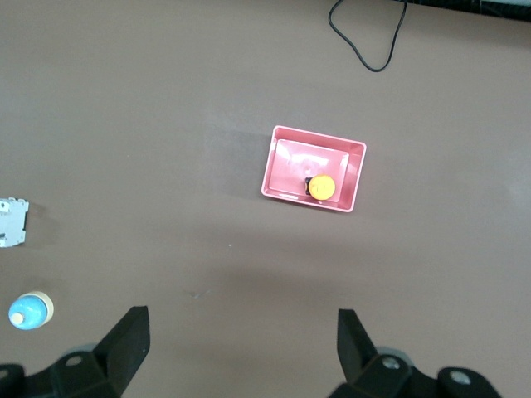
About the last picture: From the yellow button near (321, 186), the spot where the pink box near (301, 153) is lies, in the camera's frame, 0.02 metres to the left, 0.06 metres up and 0.08 metres forward.
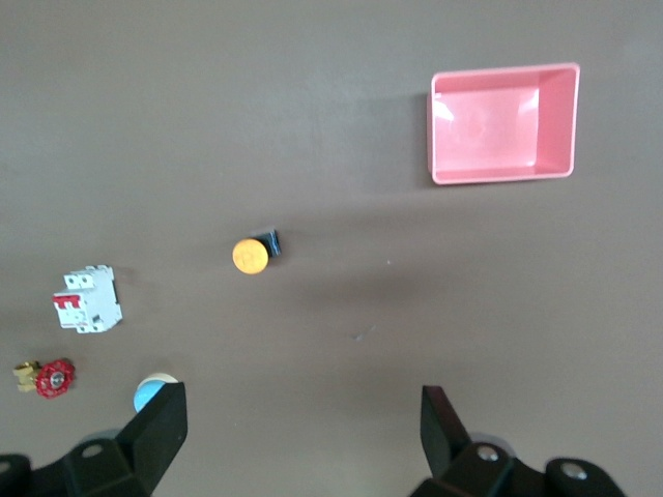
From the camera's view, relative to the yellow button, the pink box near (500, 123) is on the right.
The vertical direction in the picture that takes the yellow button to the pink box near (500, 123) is up.
